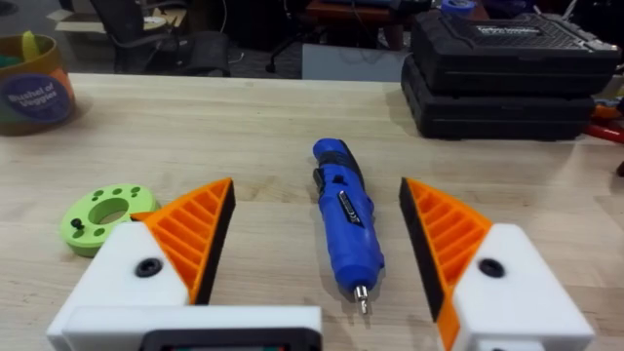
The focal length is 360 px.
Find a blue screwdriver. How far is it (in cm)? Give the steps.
Location: (347, 219)
Opposite edges: (325, 229), (374, 219)
Size in pixels = √((374 - 325)² + (229 - 219)²) = 50 px
Real size ≈ 4.7 cm
Depth = focal length × real size / size in pixels = 360 × 4.7 / 50 = 33.8 cm
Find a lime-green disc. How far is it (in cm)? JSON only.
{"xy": [102, 214], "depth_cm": 37.8}
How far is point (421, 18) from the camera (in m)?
0.54
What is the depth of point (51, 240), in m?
0.36
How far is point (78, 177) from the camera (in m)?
0.43
